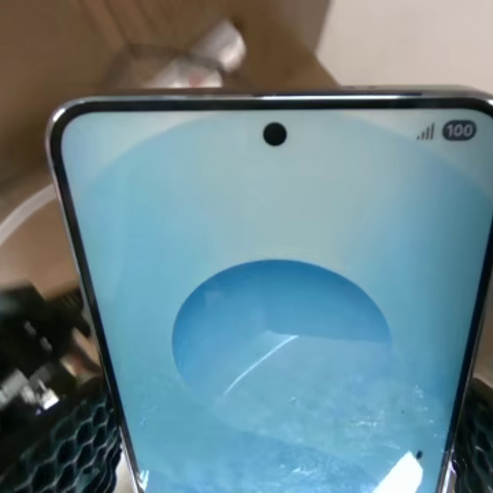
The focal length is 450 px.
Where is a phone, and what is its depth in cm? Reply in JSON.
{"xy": [286, 217], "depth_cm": 7.0}
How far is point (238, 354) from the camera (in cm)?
8.3
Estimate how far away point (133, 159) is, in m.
0.067
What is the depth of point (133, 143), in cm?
6.6
